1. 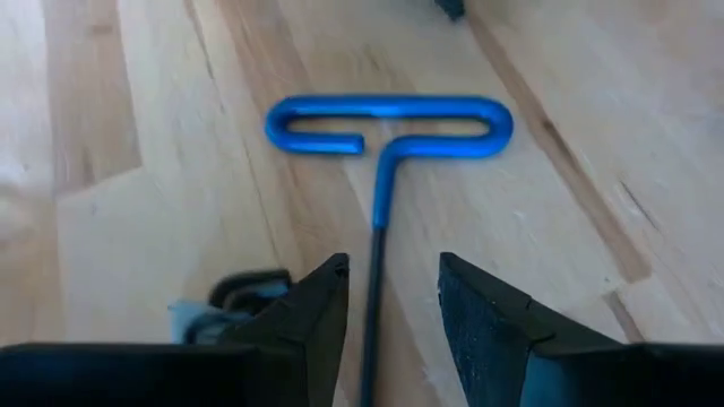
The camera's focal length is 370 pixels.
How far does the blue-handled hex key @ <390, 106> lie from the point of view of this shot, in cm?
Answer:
15.8
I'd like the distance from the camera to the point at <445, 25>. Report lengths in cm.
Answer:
17.6
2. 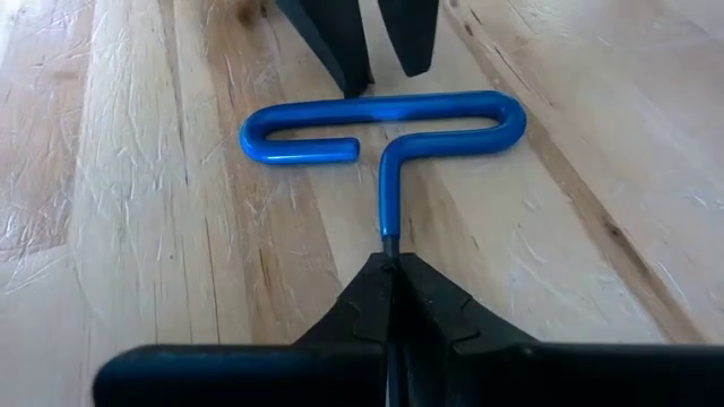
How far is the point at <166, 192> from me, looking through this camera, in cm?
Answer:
10.8
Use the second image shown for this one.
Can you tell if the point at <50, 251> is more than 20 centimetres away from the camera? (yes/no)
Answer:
no
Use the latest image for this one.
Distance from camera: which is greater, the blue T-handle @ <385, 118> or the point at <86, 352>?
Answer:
blue T-handle @ <385, 118>
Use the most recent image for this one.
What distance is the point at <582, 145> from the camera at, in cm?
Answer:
10.8
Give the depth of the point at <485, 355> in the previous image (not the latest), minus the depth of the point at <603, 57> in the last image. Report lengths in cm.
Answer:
-4.8
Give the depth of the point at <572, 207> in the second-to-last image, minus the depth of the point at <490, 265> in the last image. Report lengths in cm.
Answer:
4.6
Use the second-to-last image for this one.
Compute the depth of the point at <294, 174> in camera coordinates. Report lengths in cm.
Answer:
15.8
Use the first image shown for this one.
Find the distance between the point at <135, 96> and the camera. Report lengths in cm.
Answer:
18.4
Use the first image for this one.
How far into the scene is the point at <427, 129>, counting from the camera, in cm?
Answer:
15.8
